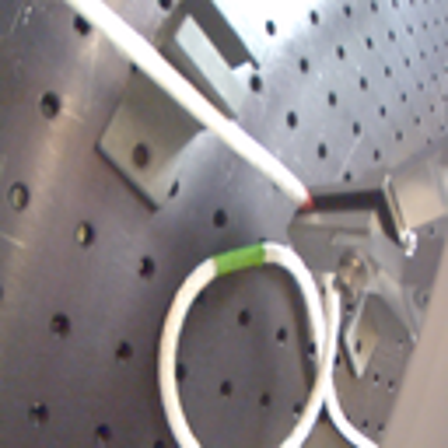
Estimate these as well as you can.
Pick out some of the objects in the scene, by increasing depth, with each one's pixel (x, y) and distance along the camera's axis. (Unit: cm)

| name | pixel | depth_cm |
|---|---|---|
| metal bracket | [148, 134] | 12.3 |
| white cable | [281, 257] | 15.6 |
| white cable | [344, 428] | 19.2 |
| metal bracket | [362, 334] | 20.1 |

